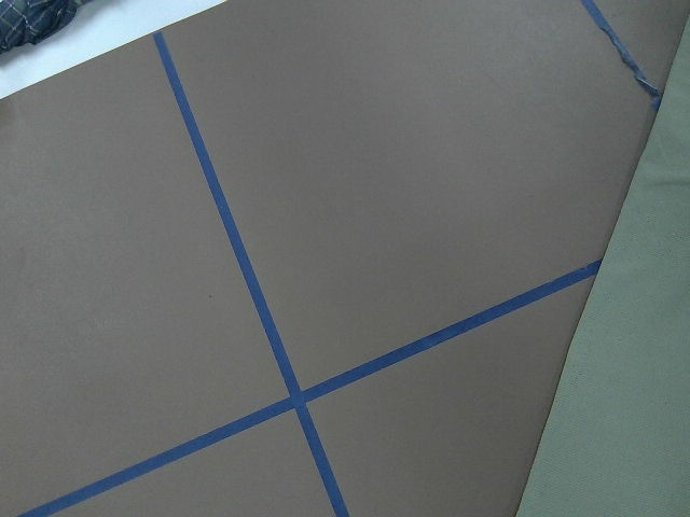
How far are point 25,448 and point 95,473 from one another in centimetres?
6.8

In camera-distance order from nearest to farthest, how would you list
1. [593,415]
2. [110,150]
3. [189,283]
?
[593,415], [189,283], [110,150]

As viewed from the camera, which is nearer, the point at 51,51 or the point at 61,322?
the point at 61,322

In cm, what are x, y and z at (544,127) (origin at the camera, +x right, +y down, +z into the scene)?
(18.2, -12.2, 45.8)

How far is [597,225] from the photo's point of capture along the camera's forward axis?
0.433 metres

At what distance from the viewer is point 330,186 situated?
46.1 cm

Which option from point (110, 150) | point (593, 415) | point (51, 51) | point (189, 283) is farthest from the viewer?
point (51, 51)

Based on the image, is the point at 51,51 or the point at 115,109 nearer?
the point at 115,109

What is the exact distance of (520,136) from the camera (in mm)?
458

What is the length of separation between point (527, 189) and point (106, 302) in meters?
0.391

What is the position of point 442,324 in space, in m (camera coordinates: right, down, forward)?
(0.082, 0.054, 0.424)

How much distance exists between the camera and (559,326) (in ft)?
1.366

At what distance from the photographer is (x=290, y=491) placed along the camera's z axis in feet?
1.321

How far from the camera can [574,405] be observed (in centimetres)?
40.0

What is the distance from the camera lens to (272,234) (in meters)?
0.455

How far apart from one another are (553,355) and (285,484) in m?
0.242

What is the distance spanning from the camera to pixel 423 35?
1.608 feet

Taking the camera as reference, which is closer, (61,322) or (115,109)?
(61,322)

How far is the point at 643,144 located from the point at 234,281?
385 mm

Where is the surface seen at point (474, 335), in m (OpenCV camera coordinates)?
(0.108, 0.062, 0.420)

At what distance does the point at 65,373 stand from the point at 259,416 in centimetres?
17.8

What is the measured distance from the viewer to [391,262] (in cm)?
44.0

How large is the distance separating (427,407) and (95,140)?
0.402 meters
